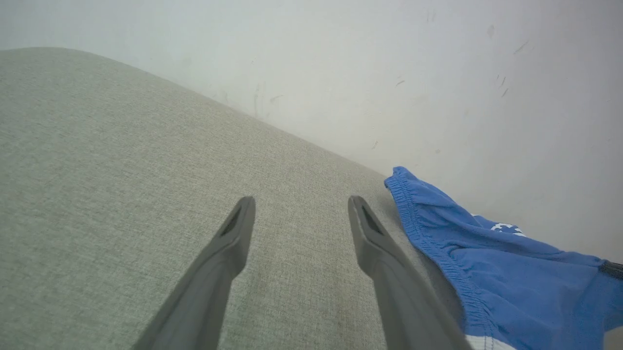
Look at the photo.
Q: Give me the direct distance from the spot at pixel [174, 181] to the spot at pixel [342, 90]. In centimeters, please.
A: approximately 35 centimeters
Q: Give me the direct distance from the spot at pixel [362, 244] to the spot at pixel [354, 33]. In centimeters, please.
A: approximately 41 centimeters
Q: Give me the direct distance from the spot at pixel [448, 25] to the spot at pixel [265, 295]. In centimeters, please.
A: approximately 46 centimeters
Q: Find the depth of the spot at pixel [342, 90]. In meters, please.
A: approximately 0.45 meters
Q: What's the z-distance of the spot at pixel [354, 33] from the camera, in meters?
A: approximately 0.40 meters
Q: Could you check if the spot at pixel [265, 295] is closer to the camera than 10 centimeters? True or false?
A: false
